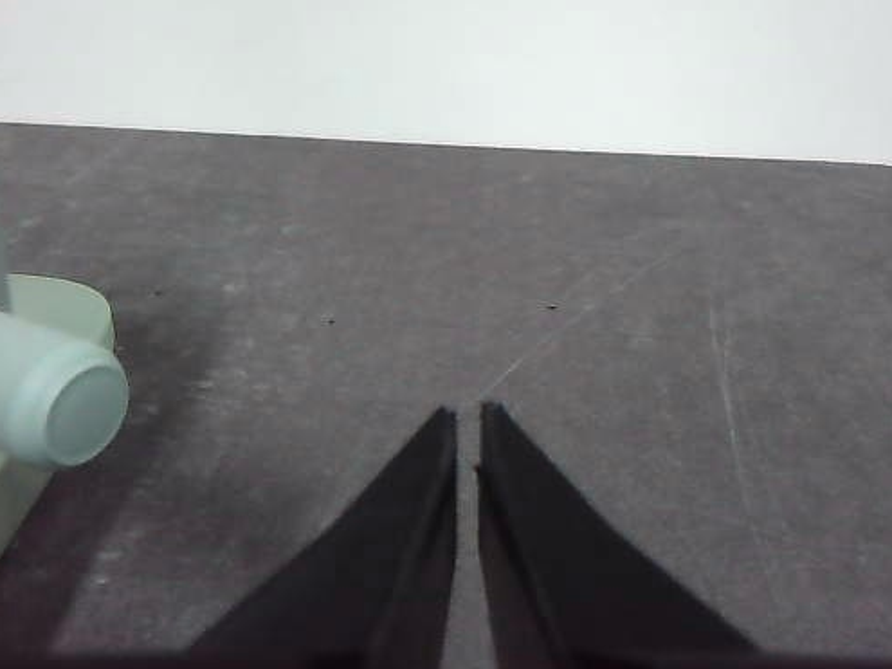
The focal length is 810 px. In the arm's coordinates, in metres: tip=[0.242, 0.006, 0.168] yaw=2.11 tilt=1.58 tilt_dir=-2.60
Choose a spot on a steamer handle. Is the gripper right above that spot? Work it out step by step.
Steamer handle: pixel (54, 404)
Spot straight below the gripper: below the image
Offset right in the image ≈ -0.095 m
Offset up in the image ≈ 0.058 m
Image right, in the arm's axes = (cos(yaw), sin(yaw)) = (cos(2.11), sin(2.11)) = (-0.513, 0.858)
Image up, in the arm's axes = (-sin(yaw), cos(yaw)) = (-0.858, -0.513)
Move = offset right * image right + offset up * image up = -0.095 * (-0.513, 0.858) + 0.058 * (-0.858, -0.513) = (-0.001, -0.111) m
New position = tip + move = (0.242, 0.006) + (-0.001, -0.111) = (0.241, -0.105) m
Distance to move = sqrt((-0.001)^2 + (-0.111)^2) = 0.111 m
Lined up (within 0.02 m)? 0.111 >= 0.02, so no
